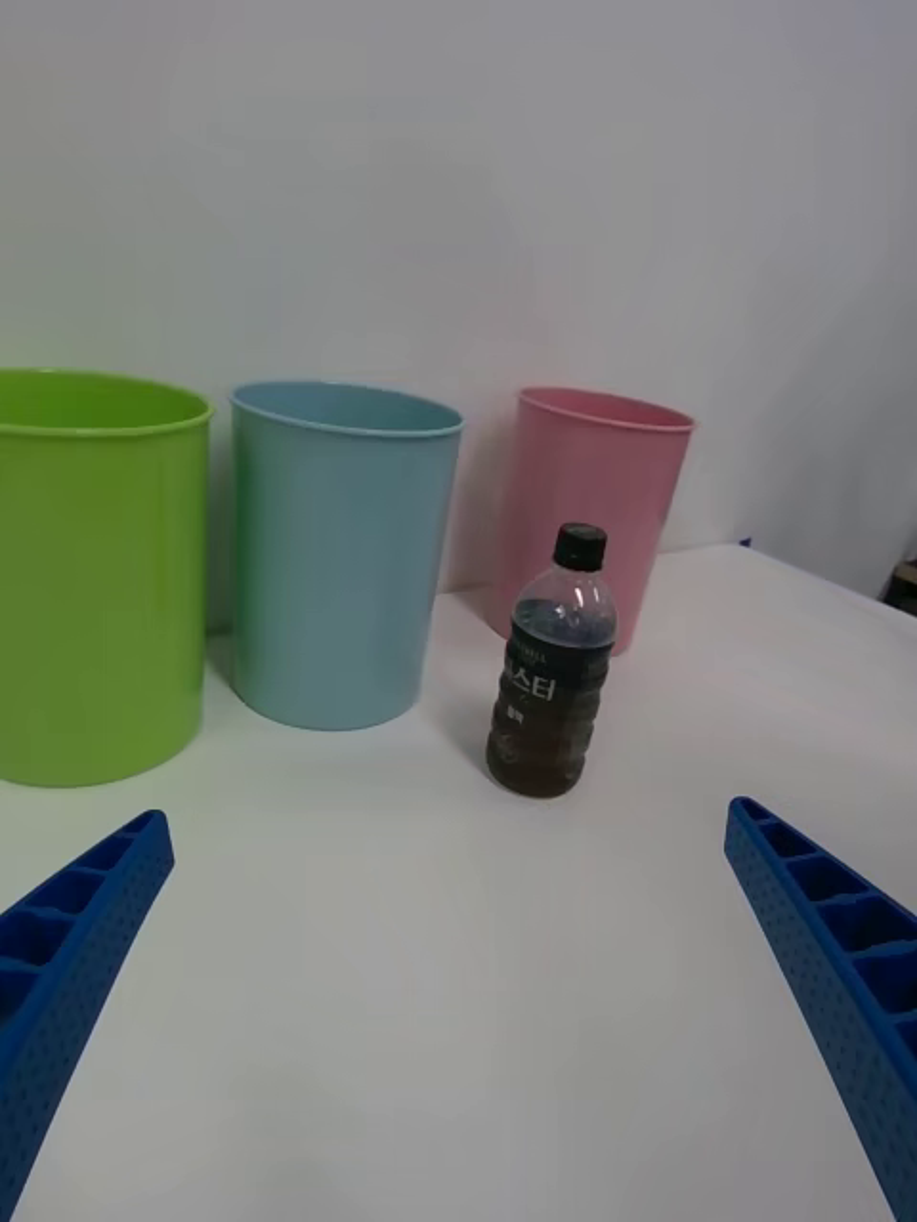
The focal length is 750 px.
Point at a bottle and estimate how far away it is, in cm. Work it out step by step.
Location: (562, 638)
Endpoints: (529, 795), (584, 524)
Span in the image = √((584 - 529)² + (795 - 524)²) = 277 px
Physical span ≈ 17.4 cm
Depth = focal length × physical span / span in the image = 750 × 17.4 / 277 = 47.1 cm
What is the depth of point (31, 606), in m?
0.374
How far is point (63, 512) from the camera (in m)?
0.359
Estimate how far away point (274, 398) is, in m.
0.542
